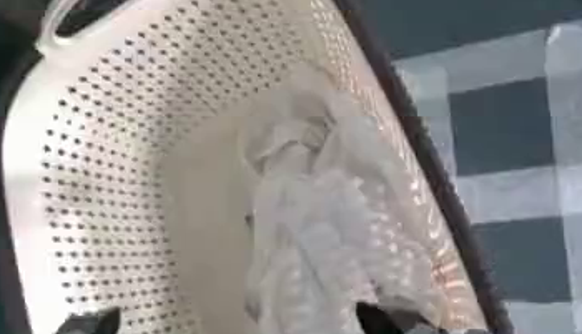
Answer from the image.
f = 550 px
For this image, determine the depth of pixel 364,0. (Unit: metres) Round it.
0.66
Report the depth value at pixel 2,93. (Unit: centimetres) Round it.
49
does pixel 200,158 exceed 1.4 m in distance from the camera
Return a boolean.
false
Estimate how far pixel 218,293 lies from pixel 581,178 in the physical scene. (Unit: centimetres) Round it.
39
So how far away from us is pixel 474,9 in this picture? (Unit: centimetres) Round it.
61
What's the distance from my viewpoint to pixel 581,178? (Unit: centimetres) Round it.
55
